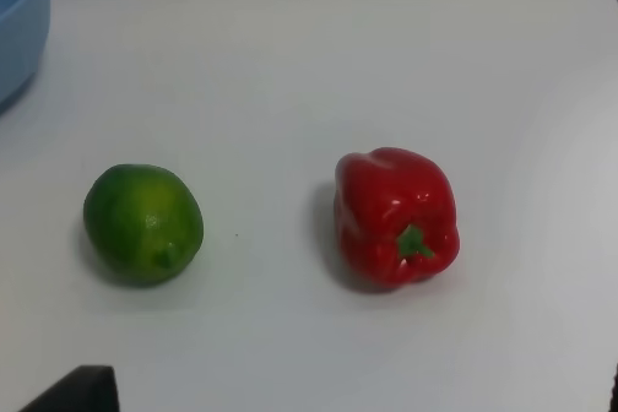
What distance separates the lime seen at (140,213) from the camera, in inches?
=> Roughly 16.5 inches.
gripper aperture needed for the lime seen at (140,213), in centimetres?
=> Roughly 7.3 centimetres.
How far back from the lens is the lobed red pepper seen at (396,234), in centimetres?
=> 42.1 centimetres or so.
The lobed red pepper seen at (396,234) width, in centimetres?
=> Around 7.2 centimetres across.
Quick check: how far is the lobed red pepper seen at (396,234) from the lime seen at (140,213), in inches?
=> 5.7 inches
